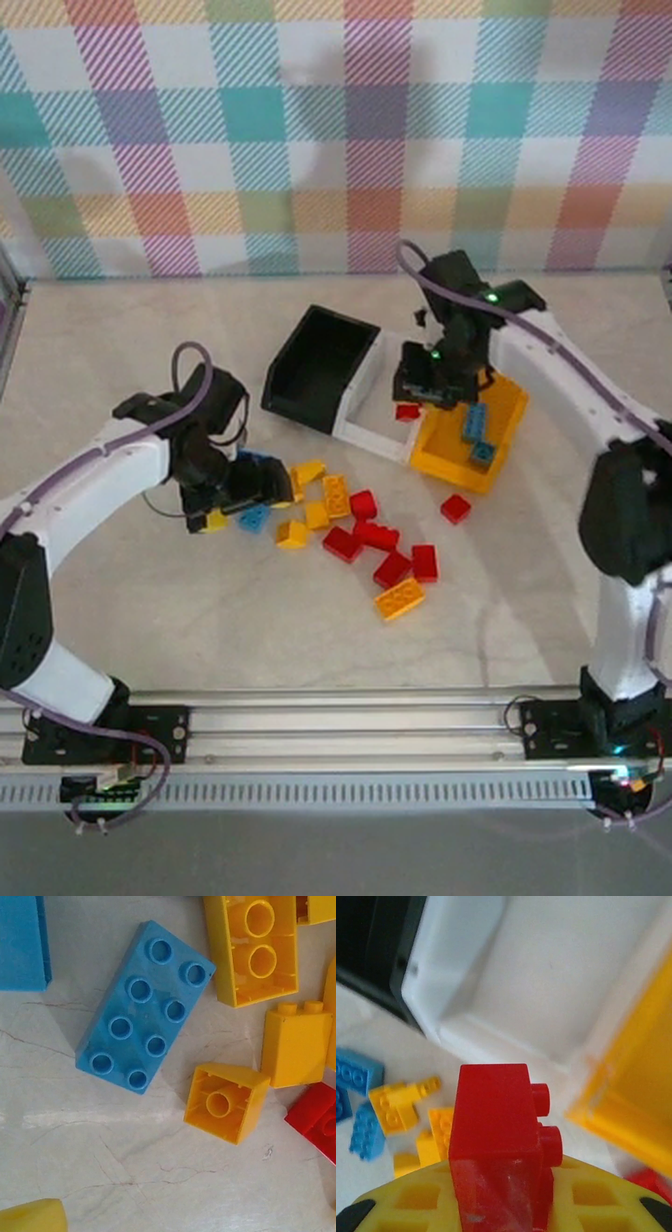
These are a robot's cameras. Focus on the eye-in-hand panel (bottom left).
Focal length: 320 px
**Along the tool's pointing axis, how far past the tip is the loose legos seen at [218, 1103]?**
76 mm

